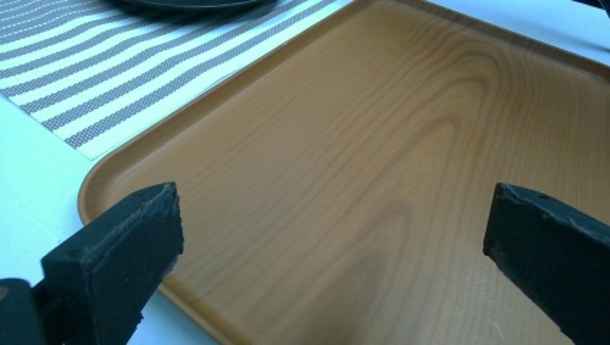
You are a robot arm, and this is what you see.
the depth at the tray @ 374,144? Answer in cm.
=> Around 20.6 cm.
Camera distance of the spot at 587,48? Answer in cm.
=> 34.0 cm.
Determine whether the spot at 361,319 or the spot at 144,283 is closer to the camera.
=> I'd say the spot at 144,283.
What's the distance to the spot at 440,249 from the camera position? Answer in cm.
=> I'd estimate 16.1 cm.
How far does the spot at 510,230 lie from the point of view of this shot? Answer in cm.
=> The spot at 510,230 sits about 8.0 cm away.
